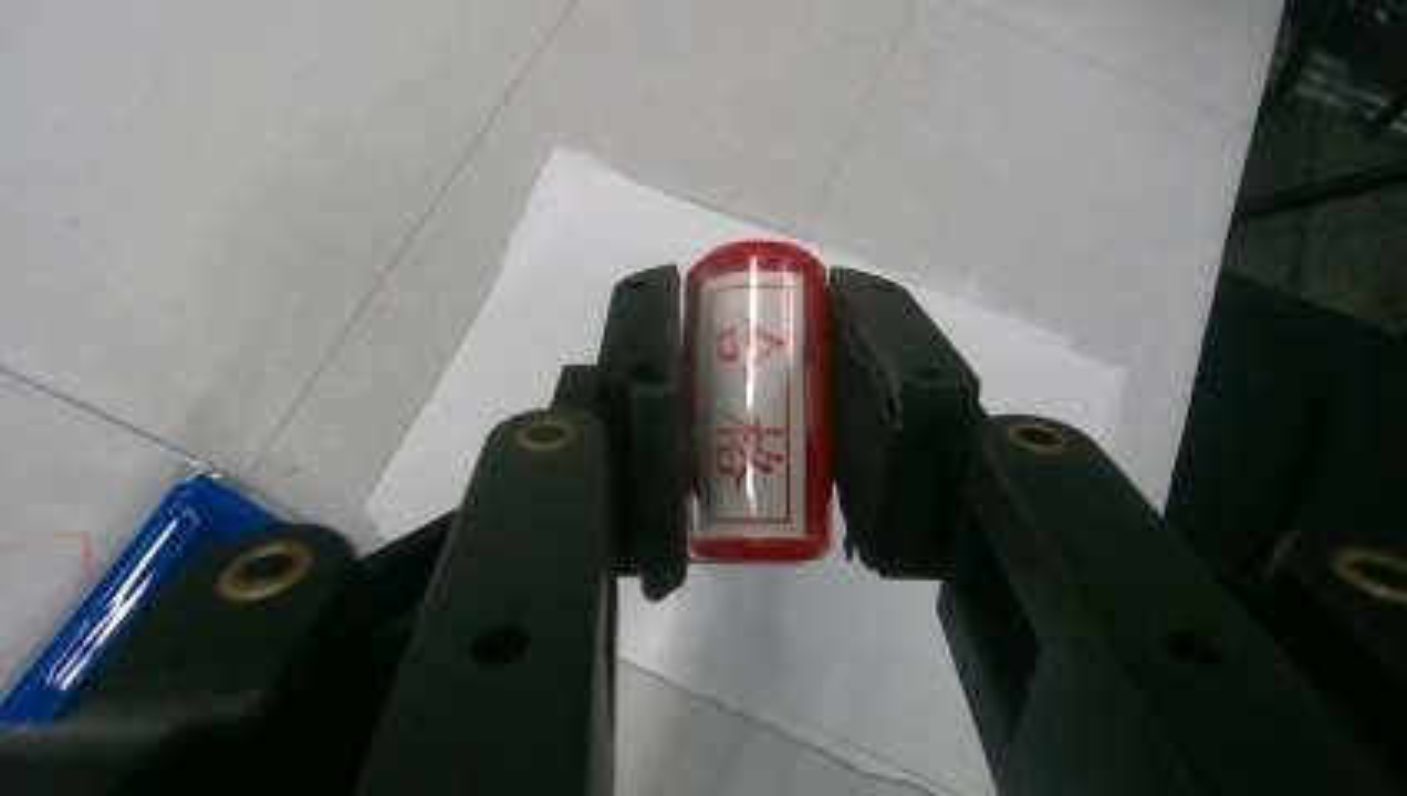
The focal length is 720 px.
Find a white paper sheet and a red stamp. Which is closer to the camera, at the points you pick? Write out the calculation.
White paper sheet: pixel (1036, 379), depth ~ 18.2 cm
Red stamp: pixel (758, 406), depth ~ 10.4 cm
Compare the depths: 10.4 < 18.2
Answer: red stamp
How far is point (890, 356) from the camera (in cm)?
8.8
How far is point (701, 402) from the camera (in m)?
0.106
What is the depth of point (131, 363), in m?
0.171
